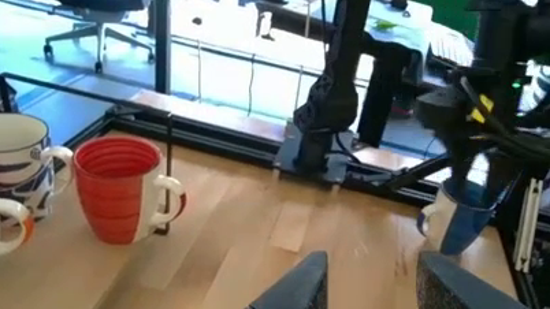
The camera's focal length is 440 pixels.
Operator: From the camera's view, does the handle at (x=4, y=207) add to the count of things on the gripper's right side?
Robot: no
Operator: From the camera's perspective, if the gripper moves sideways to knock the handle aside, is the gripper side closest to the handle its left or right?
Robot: left
